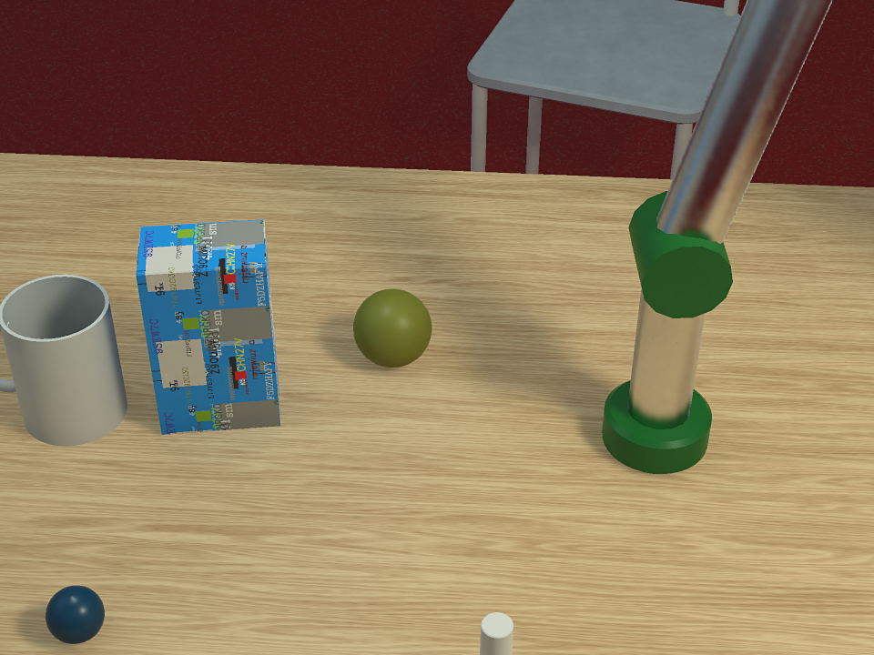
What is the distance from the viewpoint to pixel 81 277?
1.14 metres

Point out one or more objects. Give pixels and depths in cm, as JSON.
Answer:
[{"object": "box", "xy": [209, 325], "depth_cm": 109.2}]

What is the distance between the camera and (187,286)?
3.500 ft

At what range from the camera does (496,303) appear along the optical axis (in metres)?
1.29

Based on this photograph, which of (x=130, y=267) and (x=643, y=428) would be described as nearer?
(x=643, y=428)

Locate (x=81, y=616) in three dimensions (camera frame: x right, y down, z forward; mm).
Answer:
(-241, 196, 971)

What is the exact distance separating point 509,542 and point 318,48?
8.897ft

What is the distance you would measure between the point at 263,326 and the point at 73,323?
180 millimetres

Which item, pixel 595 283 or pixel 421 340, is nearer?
pixel 421 340

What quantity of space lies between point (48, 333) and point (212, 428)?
0.16 meters

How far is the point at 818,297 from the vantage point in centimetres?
130.0

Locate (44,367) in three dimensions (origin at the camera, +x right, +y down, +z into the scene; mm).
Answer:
(-300, 30, 1095)

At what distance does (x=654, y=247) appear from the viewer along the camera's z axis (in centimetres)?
100.7

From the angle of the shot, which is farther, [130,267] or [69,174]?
[69,174]

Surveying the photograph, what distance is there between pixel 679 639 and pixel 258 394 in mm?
380

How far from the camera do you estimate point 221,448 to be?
3.760 feet

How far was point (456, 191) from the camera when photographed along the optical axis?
143.4 cm

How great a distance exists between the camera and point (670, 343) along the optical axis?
1059 mm
